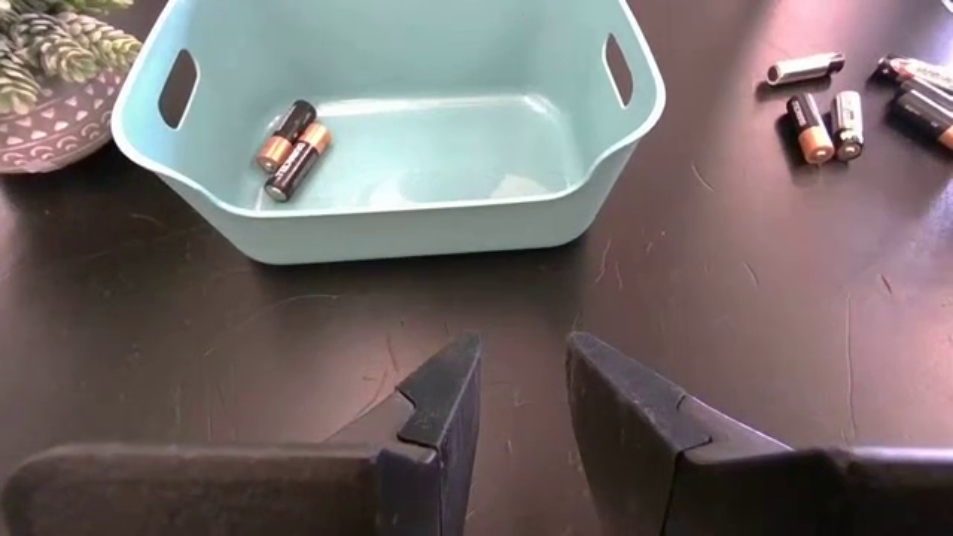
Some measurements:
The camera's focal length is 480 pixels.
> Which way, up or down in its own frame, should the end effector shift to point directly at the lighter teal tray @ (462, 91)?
up
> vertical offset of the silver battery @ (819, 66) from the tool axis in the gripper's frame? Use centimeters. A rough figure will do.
up 8 cm
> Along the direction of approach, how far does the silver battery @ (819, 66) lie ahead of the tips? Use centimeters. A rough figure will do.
24 cm
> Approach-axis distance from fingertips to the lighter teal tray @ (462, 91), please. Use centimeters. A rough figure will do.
21 cm
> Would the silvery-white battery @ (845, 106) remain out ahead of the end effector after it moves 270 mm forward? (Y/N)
N
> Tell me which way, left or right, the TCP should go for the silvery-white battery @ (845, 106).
right
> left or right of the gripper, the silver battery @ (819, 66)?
right
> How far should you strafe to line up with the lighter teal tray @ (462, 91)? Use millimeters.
left 22 mm
